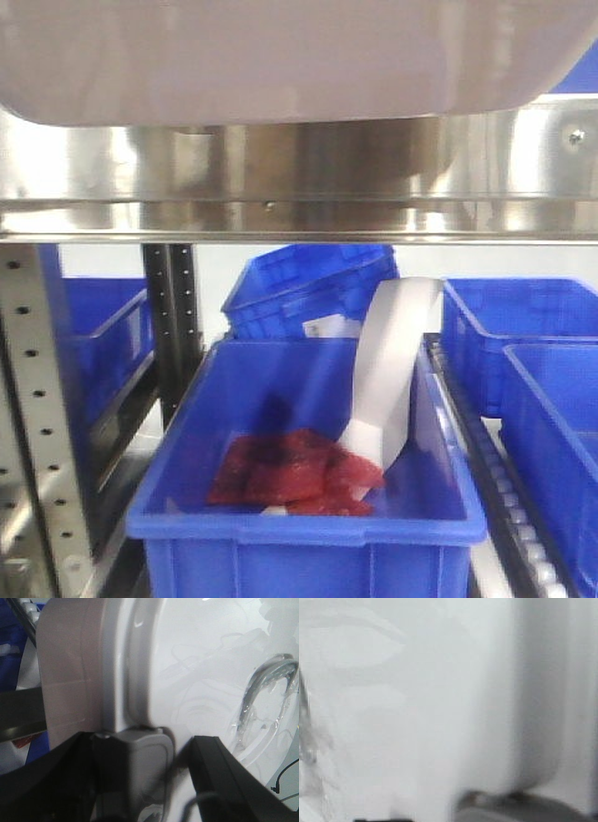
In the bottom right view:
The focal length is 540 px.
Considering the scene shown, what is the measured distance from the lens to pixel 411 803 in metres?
0.12

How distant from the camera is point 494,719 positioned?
0.09 meters

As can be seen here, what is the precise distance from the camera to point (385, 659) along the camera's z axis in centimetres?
11.5

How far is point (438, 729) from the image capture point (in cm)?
10.5

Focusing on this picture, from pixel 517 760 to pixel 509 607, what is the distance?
0.03 metres

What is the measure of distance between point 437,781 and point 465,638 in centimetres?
3.2

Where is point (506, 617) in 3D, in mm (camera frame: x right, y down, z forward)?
(9, -14, 81)

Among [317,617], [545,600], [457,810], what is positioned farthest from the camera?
[317,617]

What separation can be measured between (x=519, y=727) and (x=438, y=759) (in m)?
0.03

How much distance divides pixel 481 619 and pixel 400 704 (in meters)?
0.04

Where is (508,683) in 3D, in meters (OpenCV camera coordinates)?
(0.009, -0.004, 0.085)

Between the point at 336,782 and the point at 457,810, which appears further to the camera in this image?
the point at 336,782

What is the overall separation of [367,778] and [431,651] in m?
0.05

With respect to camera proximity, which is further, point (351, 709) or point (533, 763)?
point (351, 709)

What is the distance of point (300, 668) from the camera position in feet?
0.51

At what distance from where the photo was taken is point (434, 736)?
10.7 cm

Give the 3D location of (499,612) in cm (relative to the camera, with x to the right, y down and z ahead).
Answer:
(0.8, -1.5, 8.2)

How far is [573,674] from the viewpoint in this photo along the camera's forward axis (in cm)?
8.3

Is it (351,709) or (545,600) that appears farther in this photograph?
(351,709)

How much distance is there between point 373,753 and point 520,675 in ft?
0.20

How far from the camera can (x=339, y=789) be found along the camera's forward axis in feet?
0.54

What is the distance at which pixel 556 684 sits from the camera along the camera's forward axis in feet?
0.28

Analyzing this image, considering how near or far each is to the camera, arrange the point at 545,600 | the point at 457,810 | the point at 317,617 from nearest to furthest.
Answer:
the point at 545,600 < the point at 457,810 < the point at 317,617
